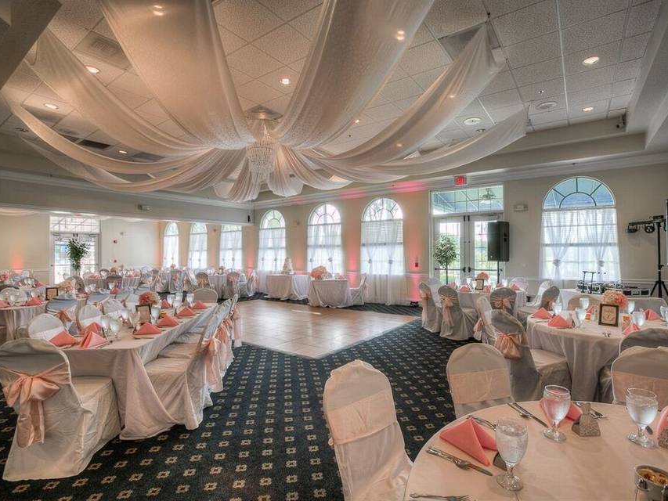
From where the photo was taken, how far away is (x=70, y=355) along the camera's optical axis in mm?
2818

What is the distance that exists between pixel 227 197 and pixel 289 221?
19.1 feet

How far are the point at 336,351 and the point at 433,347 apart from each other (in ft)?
5.15

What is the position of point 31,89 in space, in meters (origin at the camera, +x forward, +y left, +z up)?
(5.01, 4.32, 2.31)

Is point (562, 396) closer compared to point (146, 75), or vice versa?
point (562, 396)

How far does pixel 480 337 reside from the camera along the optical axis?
17.8ft

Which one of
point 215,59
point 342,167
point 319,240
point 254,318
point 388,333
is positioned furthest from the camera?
point 319,240

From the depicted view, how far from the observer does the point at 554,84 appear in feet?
16.0

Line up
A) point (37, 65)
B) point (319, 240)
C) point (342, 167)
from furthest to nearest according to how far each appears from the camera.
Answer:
point (319, 240) > point (342, 167) > point (37, 65)

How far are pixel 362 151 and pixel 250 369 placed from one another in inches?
126

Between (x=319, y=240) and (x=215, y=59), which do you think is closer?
(x=215, y=59)

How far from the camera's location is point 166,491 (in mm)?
2291

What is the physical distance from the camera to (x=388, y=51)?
2.38 metres

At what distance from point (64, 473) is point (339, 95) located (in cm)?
347

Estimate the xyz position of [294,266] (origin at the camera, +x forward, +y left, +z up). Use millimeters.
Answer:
(12434, 1411, -584)

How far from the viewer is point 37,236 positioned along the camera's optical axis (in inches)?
510

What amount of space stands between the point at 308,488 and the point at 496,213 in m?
7.94

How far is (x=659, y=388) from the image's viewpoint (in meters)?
1.70

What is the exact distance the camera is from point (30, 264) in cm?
1281

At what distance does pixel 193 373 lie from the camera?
311 cm

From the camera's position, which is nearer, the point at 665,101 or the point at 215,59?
the point at 215,59

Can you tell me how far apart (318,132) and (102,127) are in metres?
2.39

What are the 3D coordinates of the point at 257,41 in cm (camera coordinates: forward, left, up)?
(392, 88, 240)
